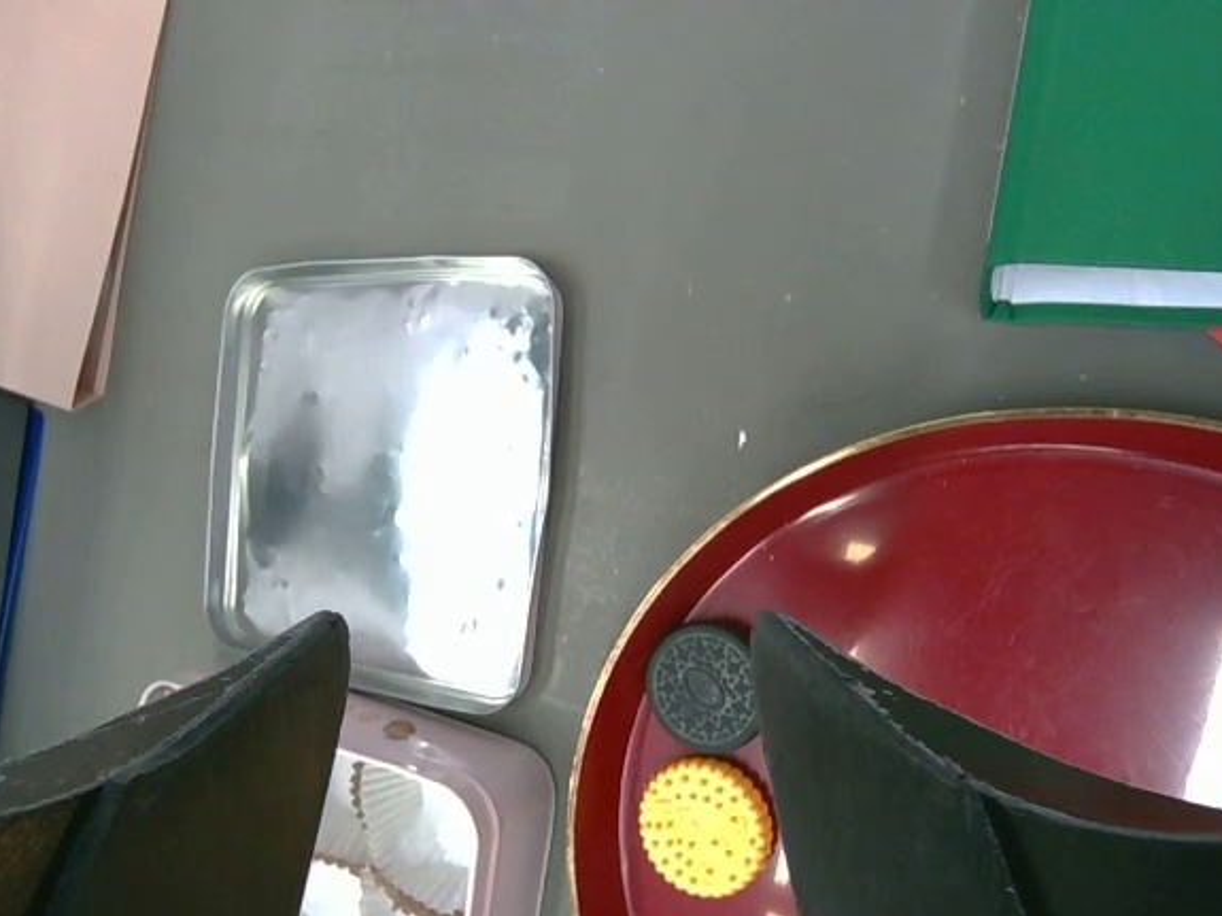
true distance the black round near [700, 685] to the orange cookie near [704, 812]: 4.5 centimetres.
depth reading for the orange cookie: 29.1 centimetres.
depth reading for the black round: 28.9 centimetres.
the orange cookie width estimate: 4.7 centimetres.
